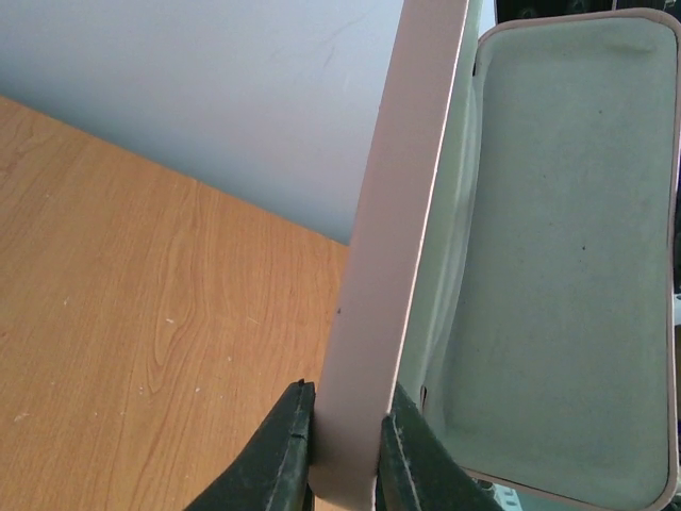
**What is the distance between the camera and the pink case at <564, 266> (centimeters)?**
15.0 centimetres

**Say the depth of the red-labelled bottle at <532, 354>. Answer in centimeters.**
Not in the image

